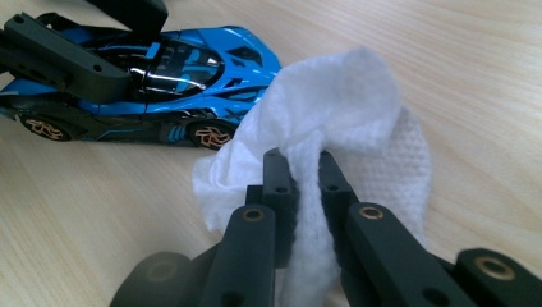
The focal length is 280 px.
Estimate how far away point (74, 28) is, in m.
0.156
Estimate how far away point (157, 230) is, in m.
0.121
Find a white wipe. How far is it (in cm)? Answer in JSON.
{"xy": [330, 108], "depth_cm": 9.3}
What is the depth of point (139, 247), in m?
0.118
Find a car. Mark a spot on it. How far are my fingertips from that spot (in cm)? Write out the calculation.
Where the fingertips would meet: pixel (292, 169), depth ≈ 11.2 cm
Car: pixel (202, 70), depth ≈ 13.6 cm
Ahead = object depth - fingertip depth = 13.6 - 11.2 = 2.4 cm
Right of the fingertips ≈ -4.2 cm
Down from the fingertips ≈ -4.7 cm
Distance = √(ahead² + right² + down²) = √(2.4² + (-4.2)² + (-4.7)²) = 6.7 cm
